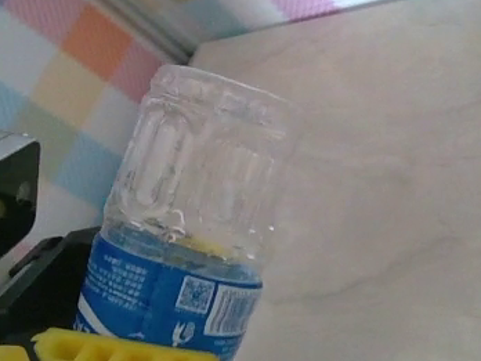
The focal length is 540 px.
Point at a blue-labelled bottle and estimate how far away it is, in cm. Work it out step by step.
Pixel: (183, 241)
Edge pixels: (156, 343), (229, 80)
Apparent span = √((229 − 156)² + (343 − 80)²) = 273 px
Real span ≈ 9.9 cm
Depth = focal length × real span ÷ apparent span = 540 × 9.9 ÷ 273 = 19.6 cm
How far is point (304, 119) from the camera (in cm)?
59.5
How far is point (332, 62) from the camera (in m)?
0.61
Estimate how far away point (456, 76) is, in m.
0.49
